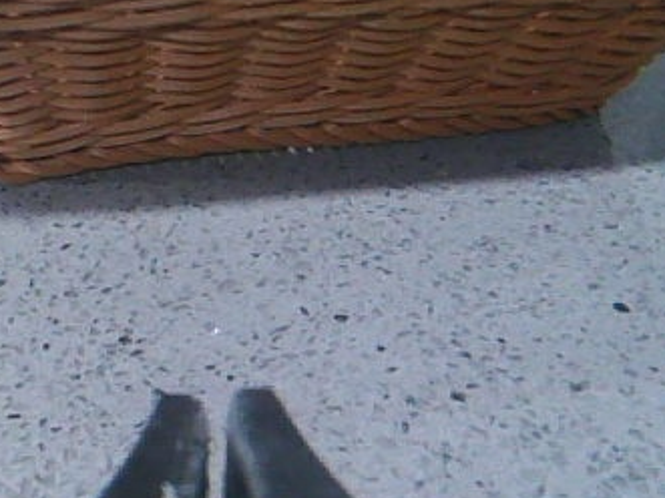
Which of the point at (x=414, y=304) and the point at (x=278, y=476) is the camera farther from?
=> the point at (x=414, y=304)
From the camera's point of view, which is nearer: the point at (x=539, y=213) or the point at (x=53, y=29)?
=> the point at (x=53, y=29)
Work out which of the point at (x=573, y=125) and the point at (x=463, y=432) is closer to the camera.
=> the point at (x=463, y=432)
distance from camera to the point at (x=521, y=376), in mm?
=> 198 mm
